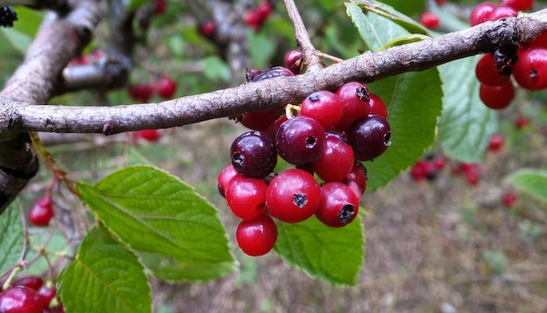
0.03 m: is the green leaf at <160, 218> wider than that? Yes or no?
No.
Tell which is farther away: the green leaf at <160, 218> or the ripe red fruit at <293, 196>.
The green leaf.
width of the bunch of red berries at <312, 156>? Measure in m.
0.031 m.
